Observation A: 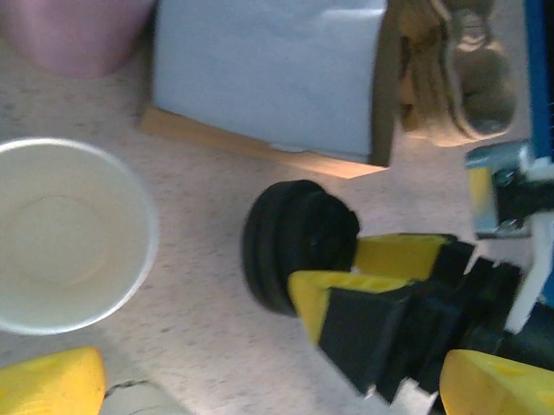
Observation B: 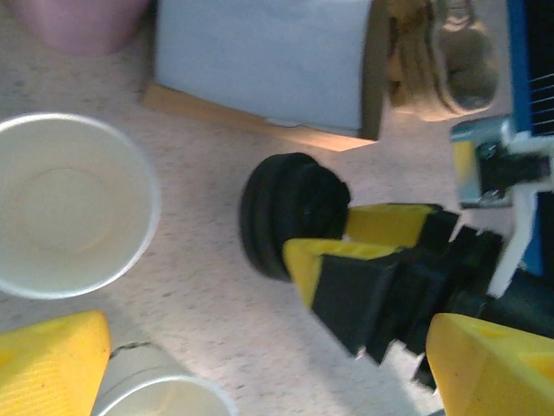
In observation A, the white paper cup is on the left.
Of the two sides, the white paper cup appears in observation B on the left.
